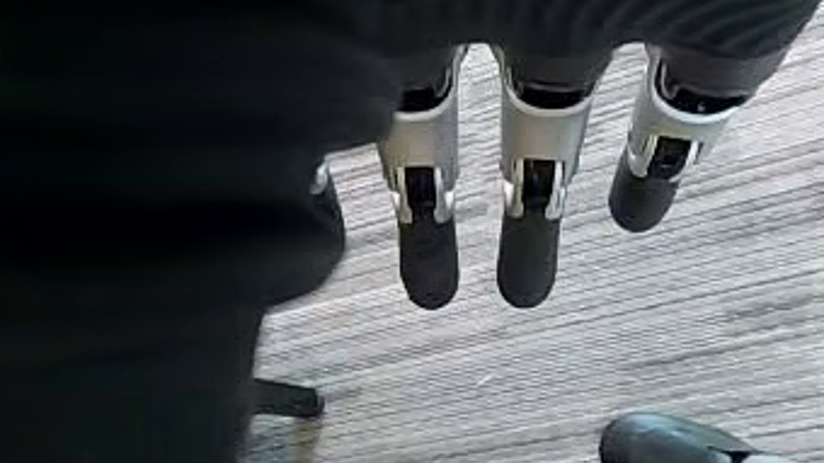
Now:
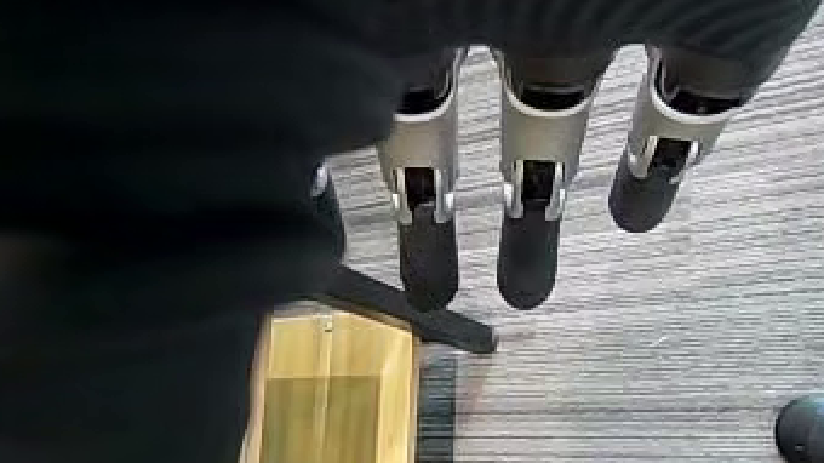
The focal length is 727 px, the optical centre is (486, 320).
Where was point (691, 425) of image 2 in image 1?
[525, 459]
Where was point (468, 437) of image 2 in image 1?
out of view
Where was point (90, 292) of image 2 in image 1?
on the gripper
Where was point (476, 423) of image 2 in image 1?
out of view
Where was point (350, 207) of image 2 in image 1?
hidden
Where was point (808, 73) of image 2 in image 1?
hidden
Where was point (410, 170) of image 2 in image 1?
on the gripper
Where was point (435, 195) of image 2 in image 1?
on the gripper
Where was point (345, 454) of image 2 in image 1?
out of view
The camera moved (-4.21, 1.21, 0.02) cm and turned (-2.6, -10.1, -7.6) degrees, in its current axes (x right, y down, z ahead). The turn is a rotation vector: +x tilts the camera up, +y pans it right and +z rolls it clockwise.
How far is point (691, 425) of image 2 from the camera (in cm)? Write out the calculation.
Same point in image 1: (525, 459)
Lens distortion: small
Without the rotation = (525, 459) rotated by (2.6, 10.1, 7.6) degrees = (638, 440)
Disparity in x = 638 - 691 = -53 px
Pixels from centre = 638 - 486 = 152 px
Depth = (focal length * move right - pixels from centre * move ahead) / disparity = (727 * (-4.21) - 152 * 0.02) / (-53) = (-3060.67 - 3.04) / (-53) = -3063.71 / (-53) = 57.8 cm
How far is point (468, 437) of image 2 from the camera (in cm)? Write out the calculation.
Same point in image 1: out of view, so can't triangulate
Depth by eye ≈ 66.3 cm
